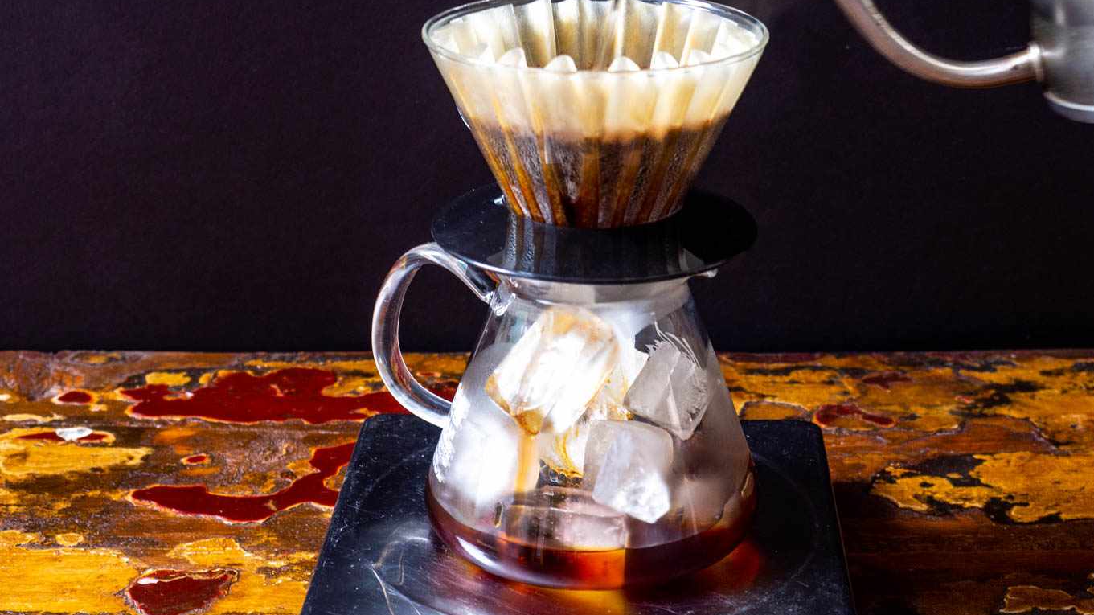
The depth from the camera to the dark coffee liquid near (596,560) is 0.61 meters.
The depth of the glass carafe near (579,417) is 0.61 meters.
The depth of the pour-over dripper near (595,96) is 0.56 meters.
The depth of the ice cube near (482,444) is 0.63 meters.
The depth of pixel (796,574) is 0.63 meters.
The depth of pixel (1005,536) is 0.71 meters.
